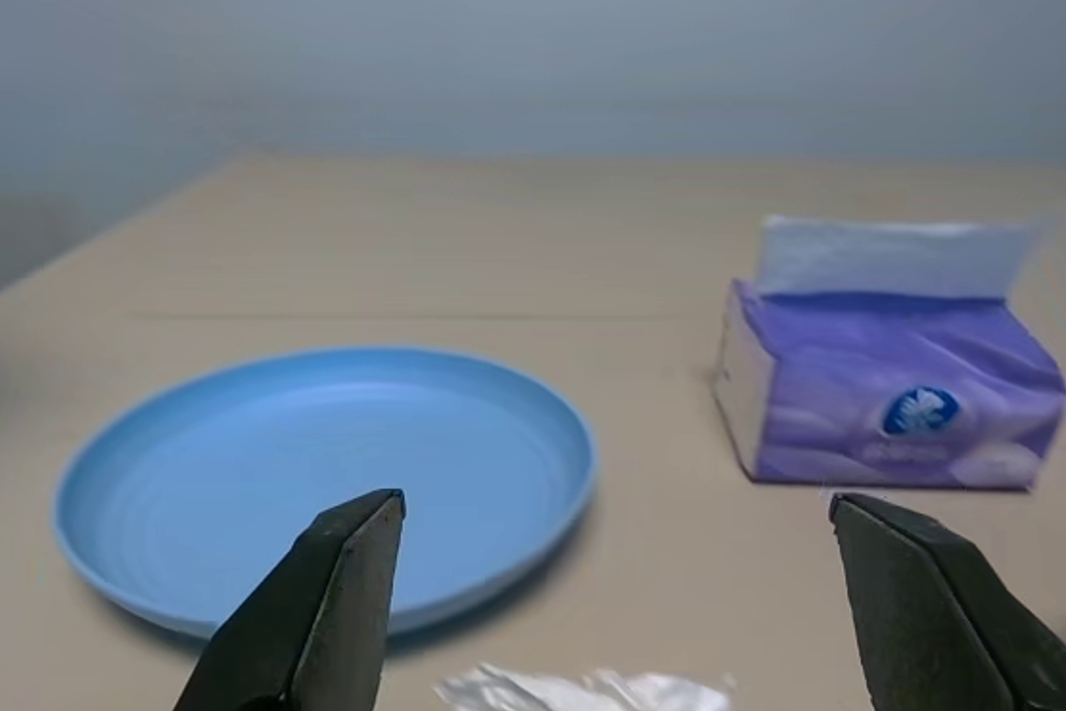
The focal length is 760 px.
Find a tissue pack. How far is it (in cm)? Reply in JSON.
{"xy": [877, 365], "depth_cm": 28.8}
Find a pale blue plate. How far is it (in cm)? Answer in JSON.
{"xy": [194, 489], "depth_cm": 28.4}
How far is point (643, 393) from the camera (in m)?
0.384
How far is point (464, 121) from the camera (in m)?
1.298
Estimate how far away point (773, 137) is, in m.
1.265
